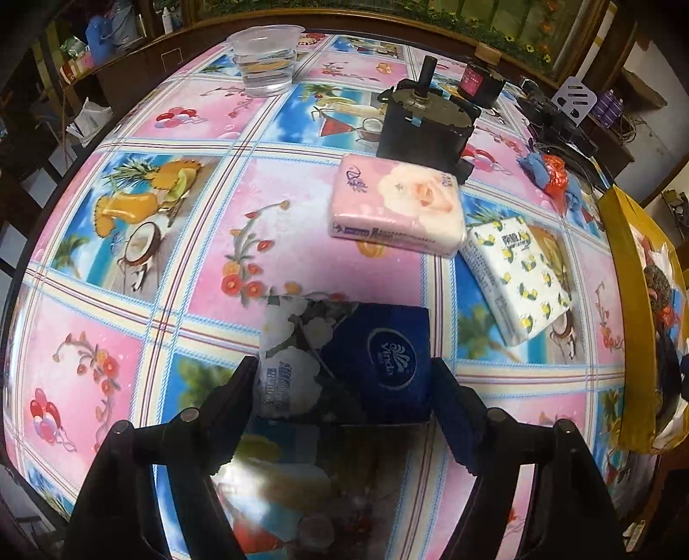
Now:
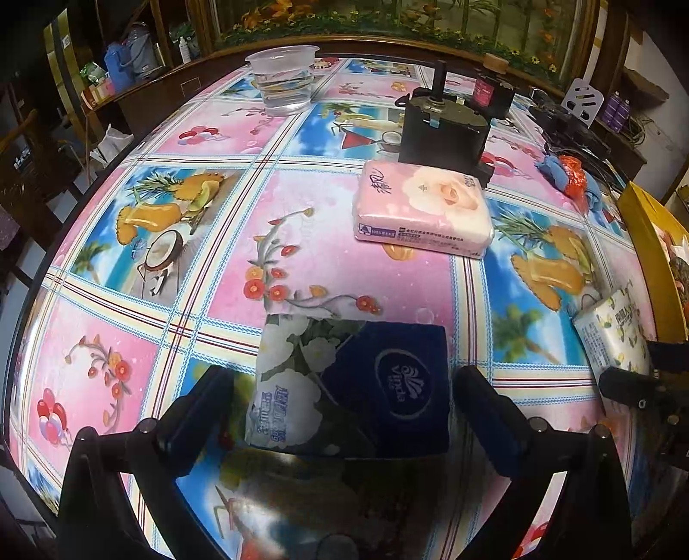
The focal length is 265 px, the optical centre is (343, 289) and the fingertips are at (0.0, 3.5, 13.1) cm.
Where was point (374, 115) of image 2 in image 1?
[356, 99]
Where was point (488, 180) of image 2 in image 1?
[467, 176]
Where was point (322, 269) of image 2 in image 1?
[297, 266]
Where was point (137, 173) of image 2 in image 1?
[113, 159]
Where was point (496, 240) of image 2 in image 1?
[469, 239]
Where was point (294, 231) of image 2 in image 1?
[270, 225]
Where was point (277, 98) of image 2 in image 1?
[257, 79]
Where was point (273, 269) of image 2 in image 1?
[249, 265]
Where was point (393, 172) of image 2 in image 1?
[370, 169]
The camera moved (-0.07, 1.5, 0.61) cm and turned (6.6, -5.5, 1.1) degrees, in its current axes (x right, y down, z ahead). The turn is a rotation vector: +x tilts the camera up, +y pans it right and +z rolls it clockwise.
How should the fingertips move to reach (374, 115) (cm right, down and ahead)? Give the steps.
In image 1: (356, 99)
Lens distortion: too large to triangulate
Depth ≈ 23.7 cm
Right of the camera ≈ 3.4 cm
Down from the camera ≈ -18.6 cm
From the fingertips = (right, down, depth) - fingertips = (3.4, -18.6, 23.7) - (0.0, 3.5, 13.1) = (3.4, -22.1, 10.6) cm
If I closed now, would that point be between the fingertips? no
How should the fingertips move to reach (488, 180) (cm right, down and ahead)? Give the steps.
In image 1: (467, 176)
Lens distortion: too large to triangulate
Depth ≈ 15.7 cm
Right of the camera ≈ 10.4 cm
Down from the camera ≈ -7.8 cm
From the fingertips = (right, down, depth) - fingertips = (10.4, -7.8, 15.7) - (0.0, 3.5, 13.1) = (10.4, -11.3, 2.6) cm
If I closed now, would that point be between the fingertips? no
